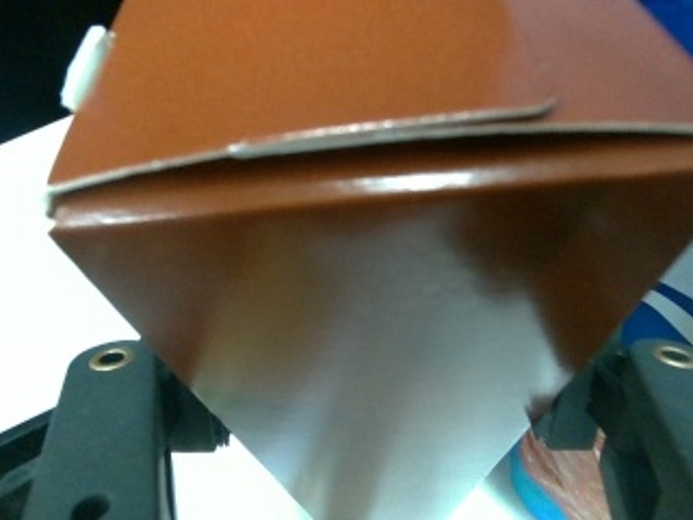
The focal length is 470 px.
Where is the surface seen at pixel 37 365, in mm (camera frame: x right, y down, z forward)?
(-168, 57, 251)

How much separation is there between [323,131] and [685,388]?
0.208 ft

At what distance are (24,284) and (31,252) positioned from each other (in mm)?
26

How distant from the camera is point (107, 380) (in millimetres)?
69

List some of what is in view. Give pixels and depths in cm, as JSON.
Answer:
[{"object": "box", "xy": [401, 217], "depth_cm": 4.1}]

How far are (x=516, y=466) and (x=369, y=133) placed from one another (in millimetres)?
180

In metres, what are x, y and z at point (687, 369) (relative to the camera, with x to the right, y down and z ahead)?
(0.052, 0.017, 0.072)

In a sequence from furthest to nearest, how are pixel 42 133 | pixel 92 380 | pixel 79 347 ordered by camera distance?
1. pixel 42 133
2. pixel 79 347
3. pixel 92 380

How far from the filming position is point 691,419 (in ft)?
0.201

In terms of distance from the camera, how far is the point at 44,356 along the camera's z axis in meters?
0.254

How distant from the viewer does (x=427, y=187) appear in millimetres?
39

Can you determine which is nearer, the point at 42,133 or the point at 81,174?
the point at 81,174

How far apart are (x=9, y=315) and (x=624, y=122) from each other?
12.80 inches

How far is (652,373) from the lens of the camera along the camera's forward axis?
0.069 metres

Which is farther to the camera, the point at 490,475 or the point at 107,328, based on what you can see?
the point at 107,328

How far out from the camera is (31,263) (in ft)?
0.964

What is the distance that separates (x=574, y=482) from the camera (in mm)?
145

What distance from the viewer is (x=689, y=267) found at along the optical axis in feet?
0.286
